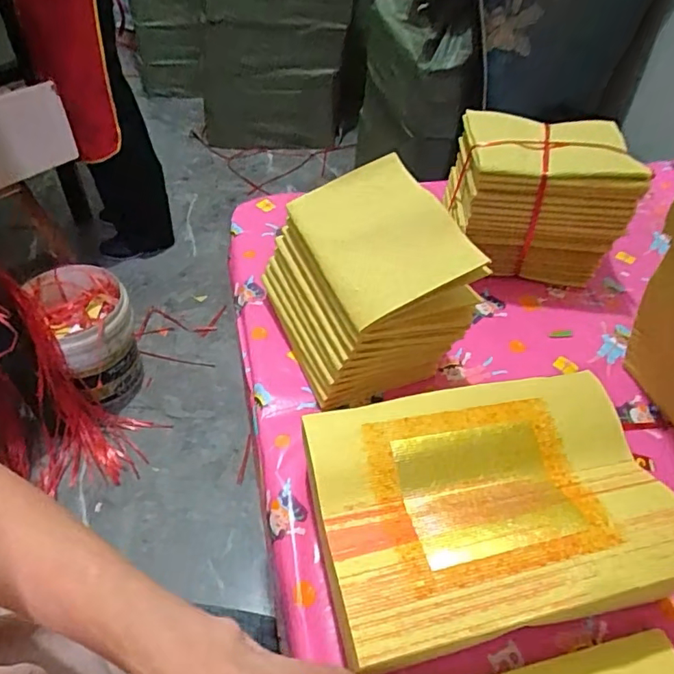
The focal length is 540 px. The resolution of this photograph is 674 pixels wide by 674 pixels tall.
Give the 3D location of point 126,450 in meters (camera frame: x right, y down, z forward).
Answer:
(-0.495, 0.267, 1.262)

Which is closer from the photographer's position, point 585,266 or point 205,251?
point 585,266

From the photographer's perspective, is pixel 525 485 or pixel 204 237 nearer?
pixel 525 485

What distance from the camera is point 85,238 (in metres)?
1.777

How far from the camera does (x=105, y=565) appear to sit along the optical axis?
28.7 centimetres

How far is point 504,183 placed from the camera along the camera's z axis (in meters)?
0.501

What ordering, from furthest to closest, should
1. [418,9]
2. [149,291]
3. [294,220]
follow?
[149,291] → [418,9] → [294,220]

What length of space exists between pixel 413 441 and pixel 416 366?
0.120m

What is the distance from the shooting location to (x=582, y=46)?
3.828ft

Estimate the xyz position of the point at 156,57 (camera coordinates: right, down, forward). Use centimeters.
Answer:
(-77.3, -119.5, 229.8)

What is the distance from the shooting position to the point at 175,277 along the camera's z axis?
1.611m

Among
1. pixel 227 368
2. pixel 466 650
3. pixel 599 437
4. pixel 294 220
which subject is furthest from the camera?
pixel 227 368

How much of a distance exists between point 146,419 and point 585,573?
1178mm

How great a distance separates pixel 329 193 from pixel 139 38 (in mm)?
2367

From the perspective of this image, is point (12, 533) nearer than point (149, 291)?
Yes

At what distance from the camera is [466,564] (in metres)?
0.321

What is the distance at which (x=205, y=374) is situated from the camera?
141.5 cm

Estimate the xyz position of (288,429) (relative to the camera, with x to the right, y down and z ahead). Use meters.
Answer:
(-0.042, 0.079, 0.458)

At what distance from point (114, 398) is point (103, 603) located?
112.8 cm

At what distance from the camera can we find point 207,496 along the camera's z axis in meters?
1.223

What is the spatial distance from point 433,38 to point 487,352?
1.015 m

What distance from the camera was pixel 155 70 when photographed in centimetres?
234.7

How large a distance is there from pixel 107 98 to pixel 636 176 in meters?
1.267
